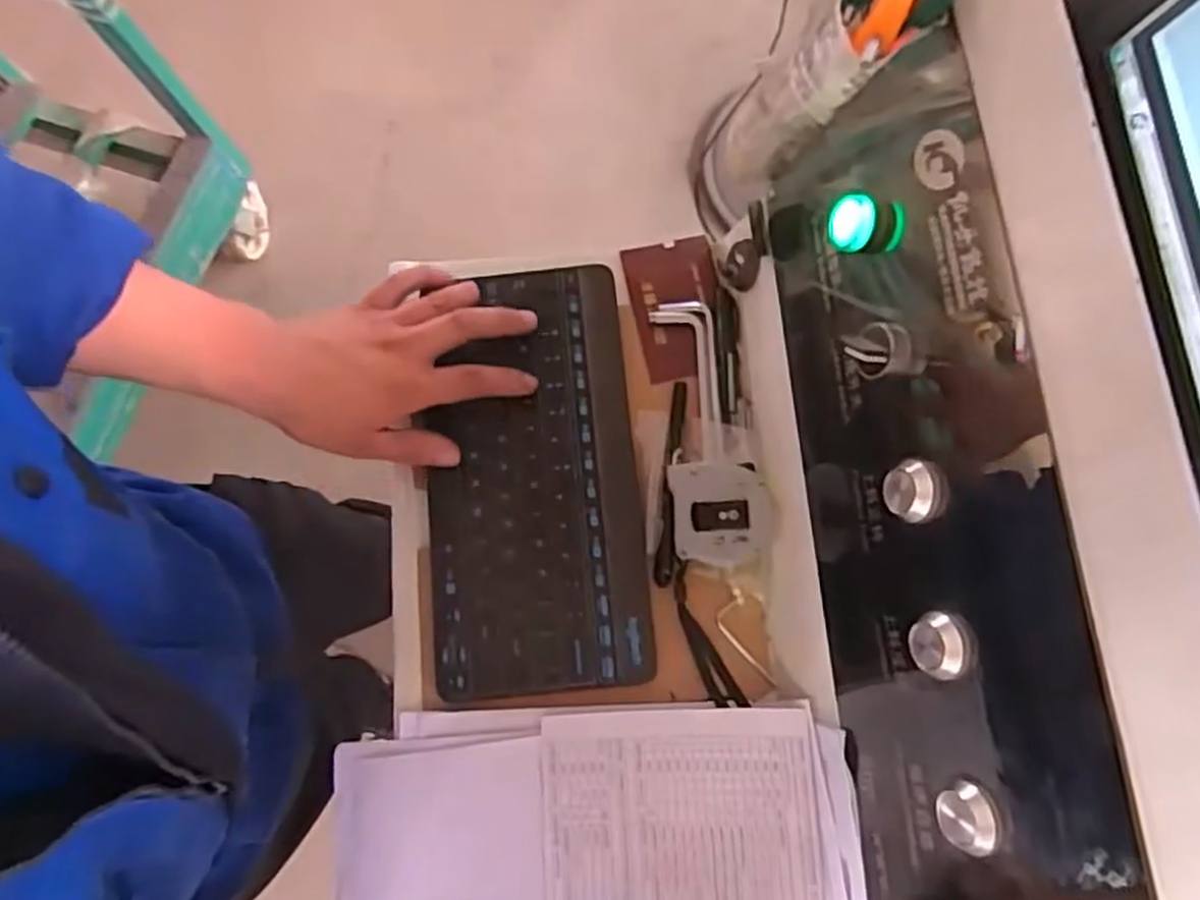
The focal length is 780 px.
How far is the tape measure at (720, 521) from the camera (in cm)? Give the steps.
Endpoints: (673, 514), (773, 514)
Physical span ≈ 6.3 cm
Apparent span = 773 - 673 = 100 px
Distance = focal length * physical span / apparent span = 780 * 6.3 / 100 = 49.1 cm
